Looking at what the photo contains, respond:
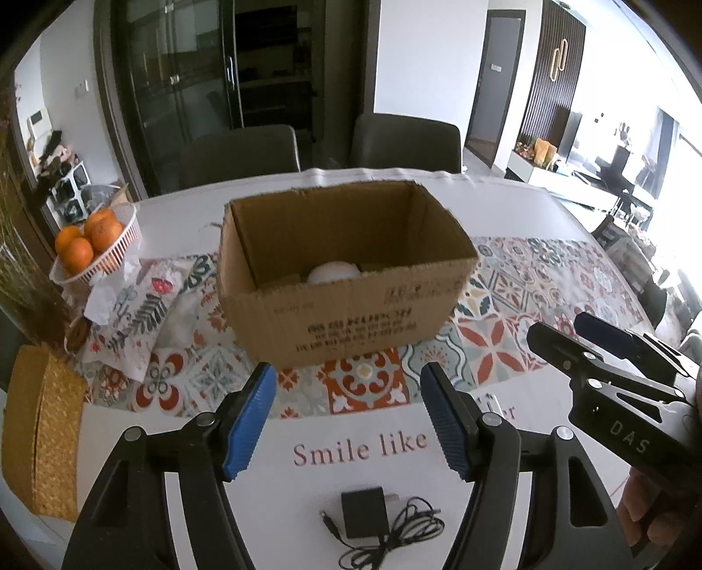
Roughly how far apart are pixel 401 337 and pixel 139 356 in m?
0.34

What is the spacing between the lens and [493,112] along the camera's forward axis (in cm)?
243.1

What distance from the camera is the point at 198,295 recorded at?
37.8cm

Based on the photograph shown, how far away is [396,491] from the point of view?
22.6cm

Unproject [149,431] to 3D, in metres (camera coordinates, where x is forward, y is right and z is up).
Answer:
(0.241, -0.250, -0.169)

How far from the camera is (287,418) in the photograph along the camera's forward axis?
27.6cm

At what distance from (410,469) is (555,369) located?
0.883ft

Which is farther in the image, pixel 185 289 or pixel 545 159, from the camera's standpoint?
pixel 545 159

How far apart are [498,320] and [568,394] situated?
170mm

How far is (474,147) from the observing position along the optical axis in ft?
9.87

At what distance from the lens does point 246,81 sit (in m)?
2.11

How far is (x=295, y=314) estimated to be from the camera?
222 mm

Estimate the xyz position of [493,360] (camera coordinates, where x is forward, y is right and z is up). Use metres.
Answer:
(0.325, 0.199, -0.085)

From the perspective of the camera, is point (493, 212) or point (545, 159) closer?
point (493, 212)

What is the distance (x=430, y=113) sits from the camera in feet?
3.98

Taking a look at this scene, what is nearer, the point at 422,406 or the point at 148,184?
the point at 422,406

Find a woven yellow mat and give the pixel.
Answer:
(40,421)

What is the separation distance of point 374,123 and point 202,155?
53.4cm

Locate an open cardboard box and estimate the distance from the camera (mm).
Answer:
(347, 303), 227 mm

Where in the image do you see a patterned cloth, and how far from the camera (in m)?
(141, 307), 0.293 m
